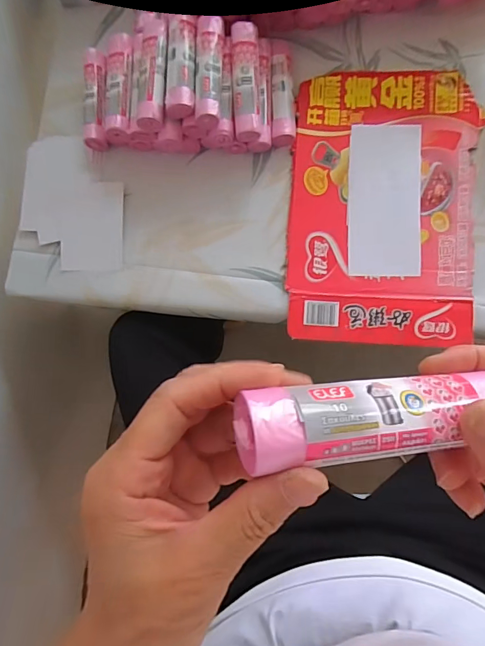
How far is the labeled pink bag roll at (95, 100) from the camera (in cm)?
49.5
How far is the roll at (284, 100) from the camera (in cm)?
47.9
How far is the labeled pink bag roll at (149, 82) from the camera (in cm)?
44.7
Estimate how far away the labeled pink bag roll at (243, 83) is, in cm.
45.2
